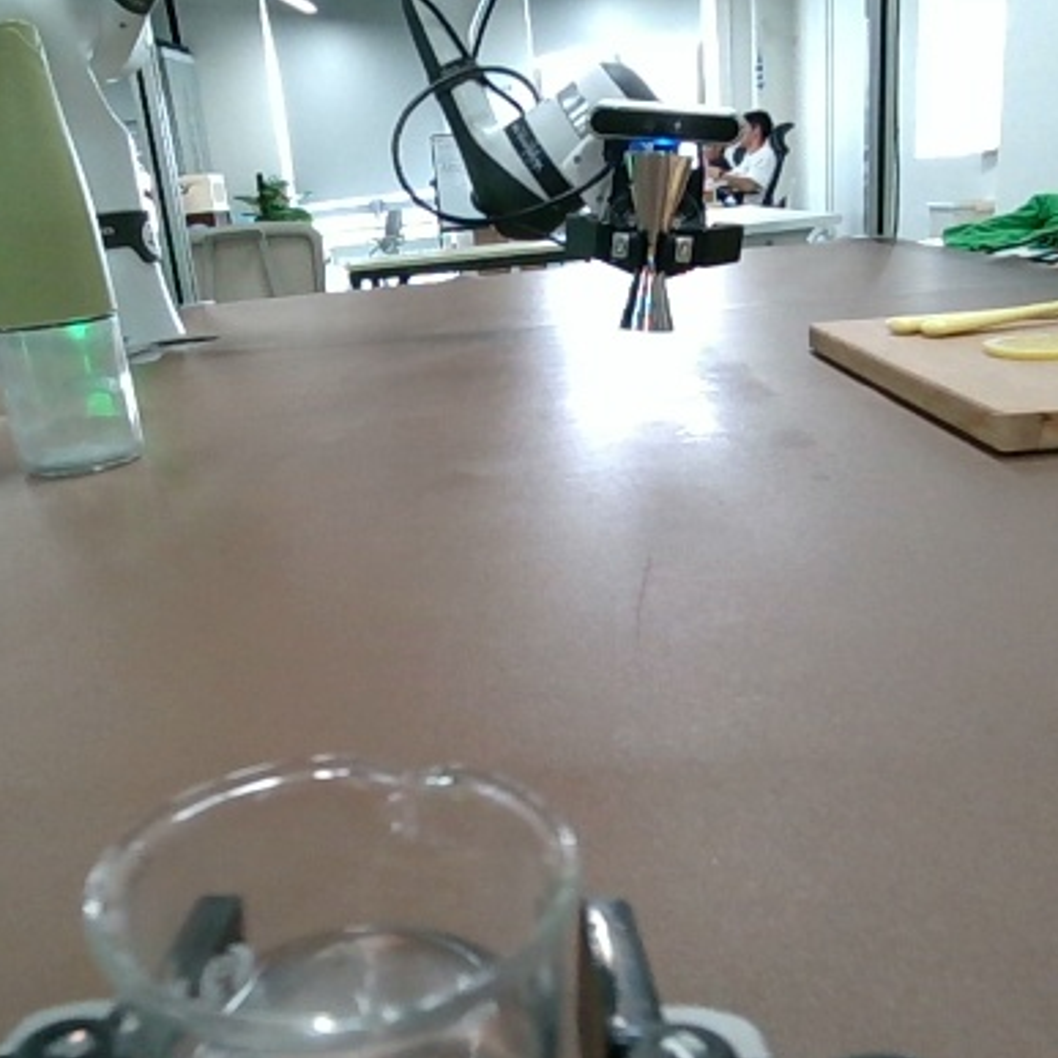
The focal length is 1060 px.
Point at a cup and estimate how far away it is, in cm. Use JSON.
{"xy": [334, 941], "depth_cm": 17.2}
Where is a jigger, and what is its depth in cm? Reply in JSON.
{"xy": [657, 170], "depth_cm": 68.3}
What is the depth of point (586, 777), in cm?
23.3
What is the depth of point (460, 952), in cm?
17.0
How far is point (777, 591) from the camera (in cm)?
32.4
